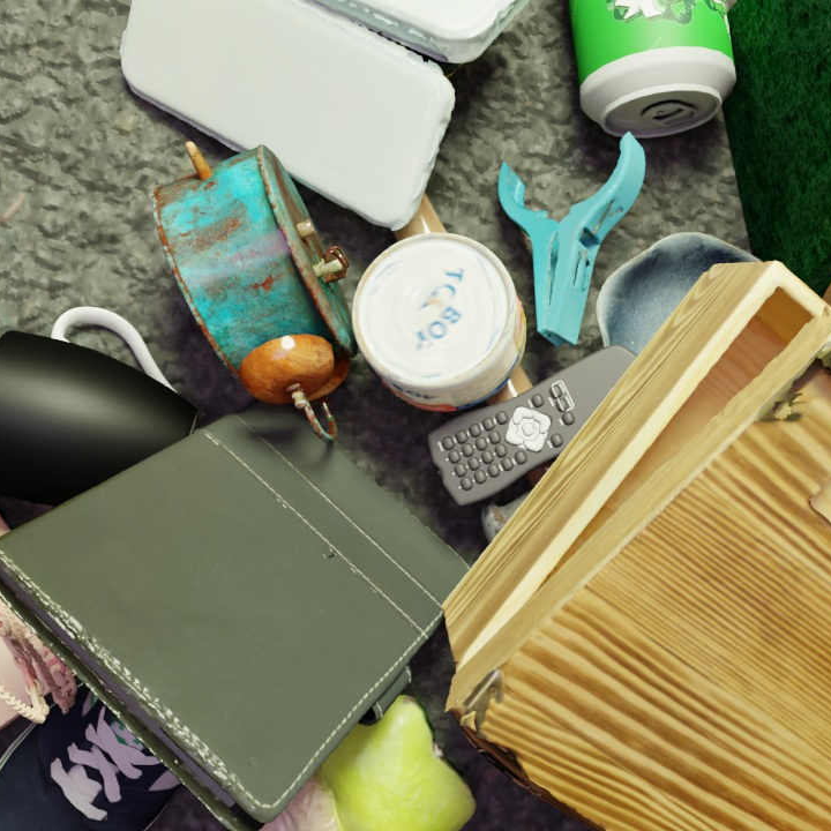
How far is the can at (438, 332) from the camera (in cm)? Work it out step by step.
Edges: (438, 232), (438, 411)
Actual span across the view ≈ 9.3 cm
Apparent span = 411 − 232 = 179 px
Focal length ≈ 1060 px
Depth = focal length × actual span ÷ apparent span = 1060 × 9.3 ÷ 179 = 55.1 cm
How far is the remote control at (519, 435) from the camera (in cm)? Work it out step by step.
Edges: (432, 460), (635, 358)
Actual span across the view ≈ 12.0 cm
Apparent span = √((635 − 432)² + (460 − 358)²) = 227 px
Depth = focal length × actual span ÷ apparent span = 1060 × 12.0 ÷ 227 = 56.0 cm
